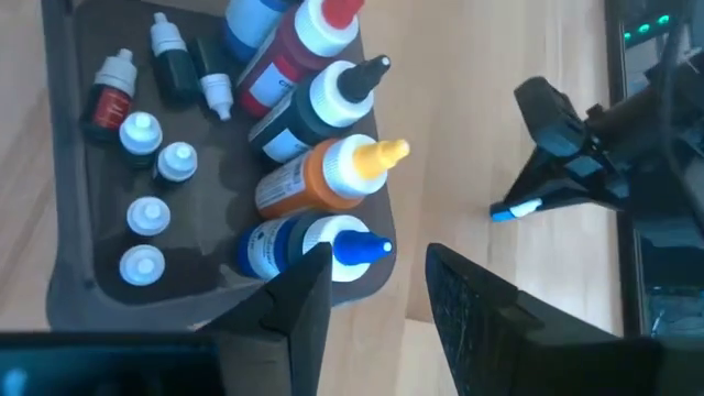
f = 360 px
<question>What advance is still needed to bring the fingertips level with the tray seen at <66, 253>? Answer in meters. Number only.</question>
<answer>0.054</answer>
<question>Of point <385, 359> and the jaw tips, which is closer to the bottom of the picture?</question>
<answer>point <385, 359></answer>
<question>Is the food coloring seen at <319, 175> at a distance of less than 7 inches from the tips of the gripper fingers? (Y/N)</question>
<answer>Y</answer>
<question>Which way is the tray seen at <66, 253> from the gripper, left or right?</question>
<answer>left</answer>
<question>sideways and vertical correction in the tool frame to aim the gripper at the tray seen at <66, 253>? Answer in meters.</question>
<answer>left by 0.148, then down by 0.030</answer>
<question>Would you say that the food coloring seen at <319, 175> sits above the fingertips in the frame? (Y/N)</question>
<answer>Y</answer>
